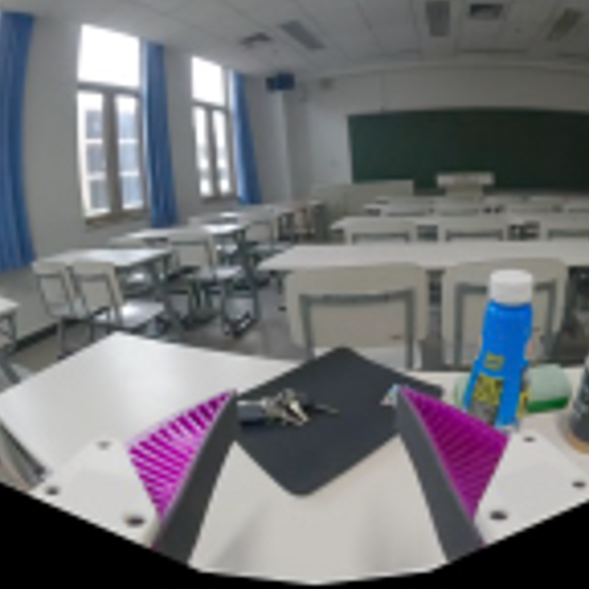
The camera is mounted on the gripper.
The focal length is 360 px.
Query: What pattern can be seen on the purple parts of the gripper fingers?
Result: The purple parts have a row of slanted ribs or ridges.
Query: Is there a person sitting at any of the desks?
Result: No, nobody is there.
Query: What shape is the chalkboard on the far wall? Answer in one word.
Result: Rectangular
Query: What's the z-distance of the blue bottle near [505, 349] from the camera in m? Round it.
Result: about 0.3 metres
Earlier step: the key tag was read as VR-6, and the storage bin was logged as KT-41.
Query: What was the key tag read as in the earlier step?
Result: The key tag was read as VR-6.
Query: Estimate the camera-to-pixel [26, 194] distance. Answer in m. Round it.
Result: about 2.3 metres
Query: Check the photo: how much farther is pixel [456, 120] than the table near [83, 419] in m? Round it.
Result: about 4.8 metres
